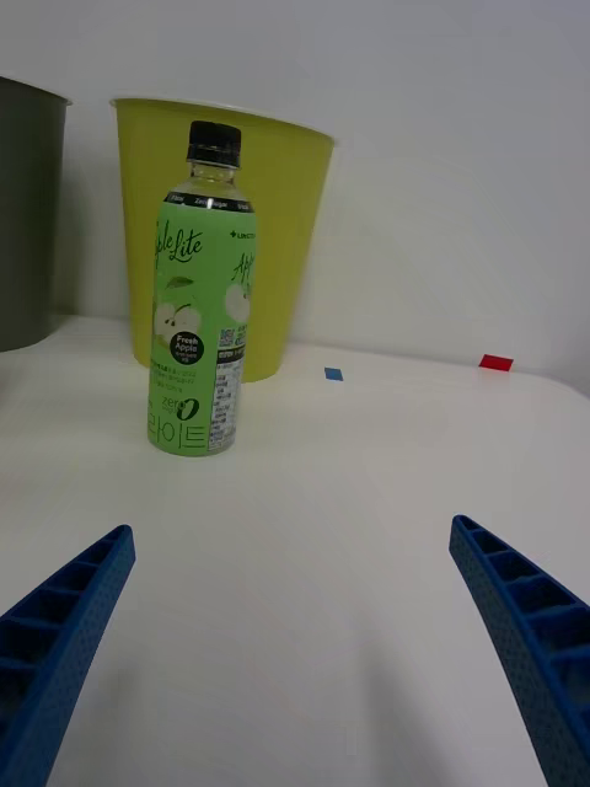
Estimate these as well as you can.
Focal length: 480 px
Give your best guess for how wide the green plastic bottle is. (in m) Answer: 0.060 metres
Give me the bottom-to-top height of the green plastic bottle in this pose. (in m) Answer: 0.203 metres
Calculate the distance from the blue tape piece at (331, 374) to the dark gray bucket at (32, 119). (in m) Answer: 0.363 metres
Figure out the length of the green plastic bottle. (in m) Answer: 0.207 metres
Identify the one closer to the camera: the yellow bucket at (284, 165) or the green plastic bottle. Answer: the green plastic bottle
